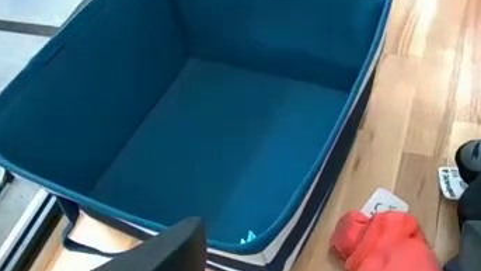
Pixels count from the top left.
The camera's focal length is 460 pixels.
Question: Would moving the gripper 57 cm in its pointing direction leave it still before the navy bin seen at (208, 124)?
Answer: no

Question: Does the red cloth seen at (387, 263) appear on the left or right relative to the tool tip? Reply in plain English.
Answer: Relative to my fingers, the red cloth seen at (387, 263) is on my right.

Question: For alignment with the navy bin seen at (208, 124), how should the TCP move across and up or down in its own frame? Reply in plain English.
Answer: The sideways and vertical offset from the gripper's axis to the navy bin seen at (208, 124) is 10.9 cm to the left and 7.3 cm down.

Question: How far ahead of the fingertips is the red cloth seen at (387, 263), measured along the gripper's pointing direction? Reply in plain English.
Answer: Along the gripper's pointing direction, the red cloth seen at (387, 263) lies ahead of the fingertips by 21.6 cm.

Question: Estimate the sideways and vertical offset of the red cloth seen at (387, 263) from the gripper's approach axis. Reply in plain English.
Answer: The sideways and vertical offset from the gripper's axis to the red cloth seen at (387, 263) is 6.3 cm to the right and 13.6 cm down.

